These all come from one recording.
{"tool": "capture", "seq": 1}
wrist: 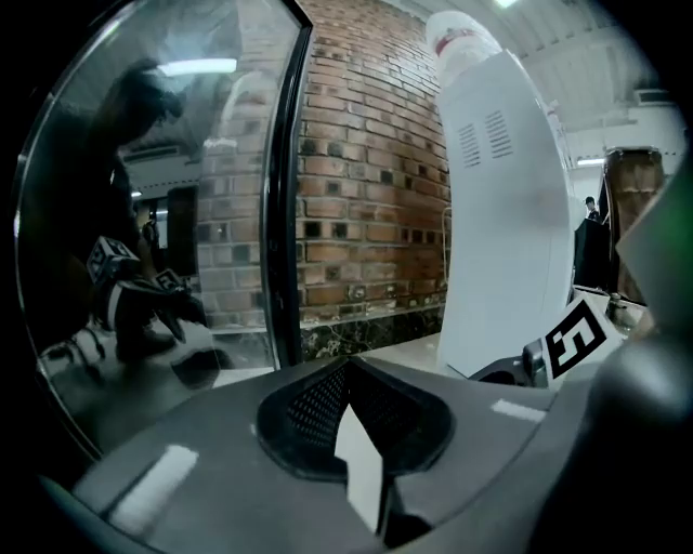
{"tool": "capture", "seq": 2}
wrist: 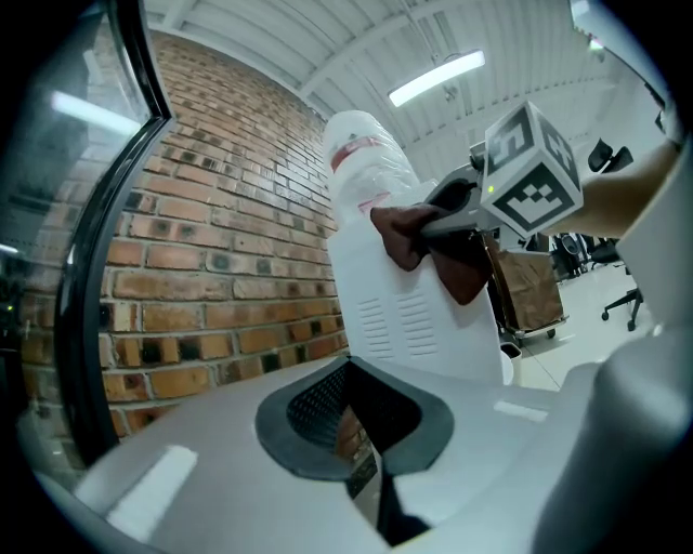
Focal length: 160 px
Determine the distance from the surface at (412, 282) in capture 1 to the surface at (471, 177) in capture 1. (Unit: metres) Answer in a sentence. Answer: The distance of the surface at (412, 282) in capture 1 from the surface at (471, 177) in capture 1 is about 0.362 meters.
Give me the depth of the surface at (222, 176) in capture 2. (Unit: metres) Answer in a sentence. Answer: The surface at (222, 176) in capture 2 appears at a camera distance of 0.359 meters.
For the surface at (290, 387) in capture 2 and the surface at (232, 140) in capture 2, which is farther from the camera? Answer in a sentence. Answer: Comparing how far the surface at (290, 387) in capture 2 and the surface at (232, 140) in capture 2 are from the camera, the farther is the surface at (232, 140) in capture 2.
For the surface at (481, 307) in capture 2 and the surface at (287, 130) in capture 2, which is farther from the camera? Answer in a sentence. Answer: For the surface at (481, 307) in capture 2 versus the surface at (287, 130) in capture 2, the deeper object is the surface at (287, 130) in capture 2.
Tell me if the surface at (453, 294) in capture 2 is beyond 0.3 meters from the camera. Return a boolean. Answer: False
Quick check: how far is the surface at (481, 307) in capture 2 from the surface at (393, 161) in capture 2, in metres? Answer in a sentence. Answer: The estimated distance from the surface at (393, 161) in capture 2 to the surface at (481, 307) in capture 2 is 0.375 meters.
